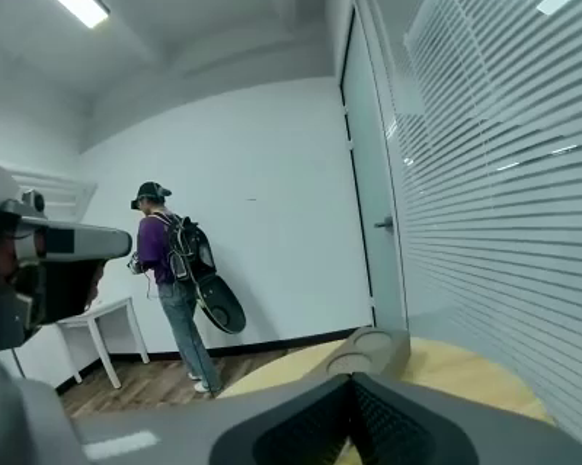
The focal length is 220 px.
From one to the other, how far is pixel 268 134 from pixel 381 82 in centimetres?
130.5

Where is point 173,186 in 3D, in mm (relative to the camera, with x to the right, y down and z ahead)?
(-1136, -453, 2135)

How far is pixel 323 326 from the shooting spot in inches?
76.37

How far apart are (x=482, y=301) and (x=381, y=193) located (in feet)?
2.779

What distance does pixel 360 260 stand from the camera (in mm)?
1880

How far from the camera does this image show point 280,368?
47.0cm

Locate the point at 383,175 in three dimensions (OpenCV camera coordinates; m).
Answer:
(0.461, -0.310, 1.062)

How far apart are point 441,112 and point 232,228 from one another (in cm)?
184.0

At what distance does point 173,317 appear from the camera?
1530 millimetres

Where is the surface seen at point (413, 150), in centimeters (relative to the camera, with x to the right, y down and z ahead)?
(41.8, -31.0, 68.9)

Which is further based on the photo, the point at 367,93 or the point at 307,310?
the point at 307,310

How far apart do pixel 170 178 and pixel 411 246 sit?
2212 millimetres

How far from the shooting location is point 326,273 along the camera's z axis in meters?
1.931

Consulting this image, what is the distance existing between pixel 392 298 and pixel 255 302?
1291 mm

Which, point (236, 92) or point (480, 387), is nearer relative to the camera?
point (480, 387)

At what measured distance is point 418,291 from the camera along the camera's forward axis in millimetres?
767

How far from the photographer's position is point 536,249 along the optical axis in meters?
0.233

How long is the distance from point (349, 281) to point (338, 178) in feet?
3.066

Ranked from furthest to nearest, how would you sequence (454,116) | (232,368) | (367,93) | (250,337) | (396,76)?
1. (250,337)
2. (232,368)
3. (367,93)
4. (396,76)
5. (454,116)

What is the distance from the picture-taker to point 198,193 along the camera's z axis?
2.098 m

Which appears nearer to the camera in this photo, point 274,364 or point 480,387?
point 480,387

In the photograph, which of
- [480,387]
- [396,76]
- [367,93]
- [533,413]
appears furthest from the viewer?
[367,93]

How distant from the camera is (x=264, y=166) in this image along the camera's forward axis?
201.2 centimetres
